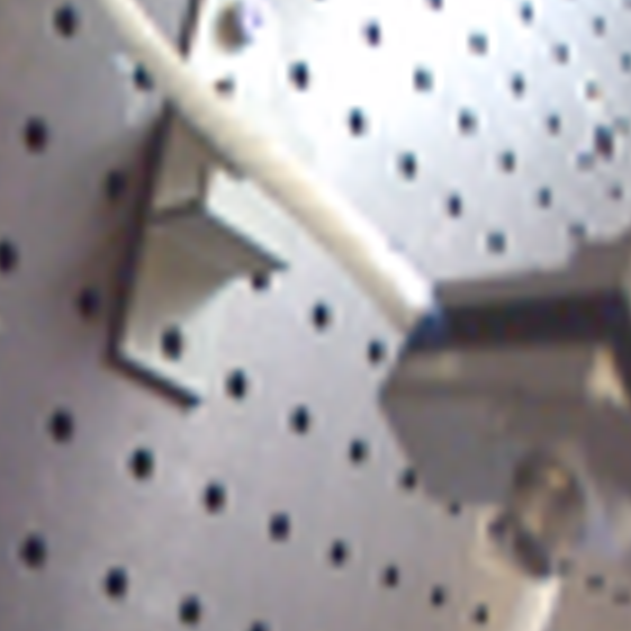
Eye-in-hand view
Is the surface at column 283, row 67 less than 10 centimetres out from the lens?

No.

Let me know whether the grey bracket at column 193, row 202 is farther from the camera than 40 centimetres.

No.

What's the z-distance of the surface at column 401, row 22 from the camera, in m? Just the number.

0.309

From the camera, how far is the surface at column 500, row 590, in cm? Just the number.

33.6

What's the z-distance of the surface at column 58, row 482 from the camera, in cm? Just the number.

22.2

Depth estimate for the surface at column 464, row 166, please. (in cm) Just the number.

32.7

